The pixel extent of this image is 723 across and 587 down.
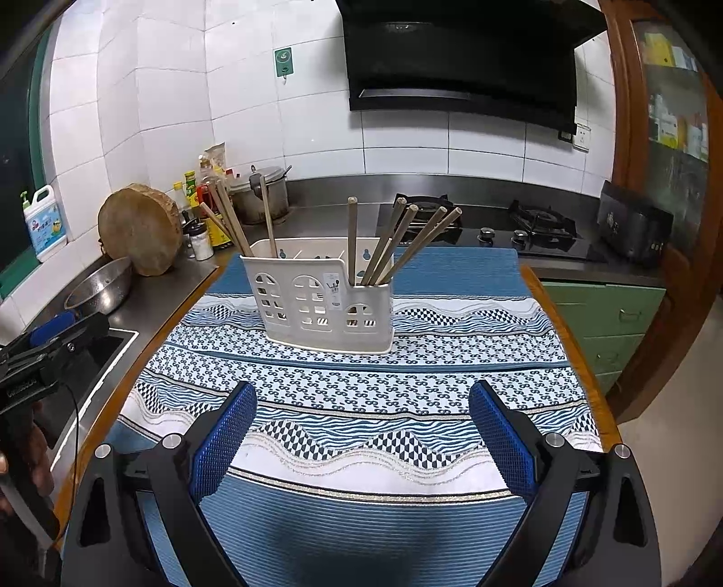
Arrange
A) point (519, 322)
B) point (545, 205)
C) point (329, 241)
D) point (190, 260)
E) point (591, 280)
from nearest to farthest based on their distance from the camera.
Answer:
point (329, 241)
point (519, 322)
point (591, 280)
point (190, 260)
point (545, 205)

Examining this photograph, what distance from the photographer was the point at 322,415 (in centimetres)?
30.9

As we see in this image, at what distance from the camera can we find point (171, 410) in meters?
0.308

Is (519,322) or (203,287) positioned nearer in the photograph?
(519,322)

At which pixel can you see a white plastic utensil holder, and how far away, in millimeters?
(322, 306), 345 millimeters

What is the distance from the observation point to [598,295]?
604 mm

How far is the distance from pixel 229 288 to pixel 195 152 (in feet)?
2.468

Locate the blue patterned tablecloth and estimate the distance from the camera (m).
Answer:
[361, 374], 0.354 m

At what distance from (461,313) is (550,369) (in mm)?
173

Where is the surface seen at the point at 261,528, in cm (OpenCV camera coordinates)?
(-9.7, 21.7, 19.6)

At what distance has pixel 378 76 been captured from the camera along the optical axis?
28.47 inches

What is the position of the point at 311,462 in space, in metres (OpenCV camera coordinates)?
(-0.052, 0.164, 0.260)

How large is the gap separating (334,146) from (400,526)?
1137 millimetres

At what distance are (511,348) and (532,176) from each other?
95.7 centimetres

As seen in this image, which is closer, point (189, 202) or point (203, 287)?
point (203, 287)

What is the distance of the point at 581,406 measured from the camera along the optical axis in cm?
26.1

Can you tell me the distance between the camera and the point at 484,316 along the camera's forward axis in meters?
0.423

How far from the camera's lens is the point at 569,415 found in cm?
25.7

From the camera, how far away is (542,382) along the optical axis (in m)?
0.307
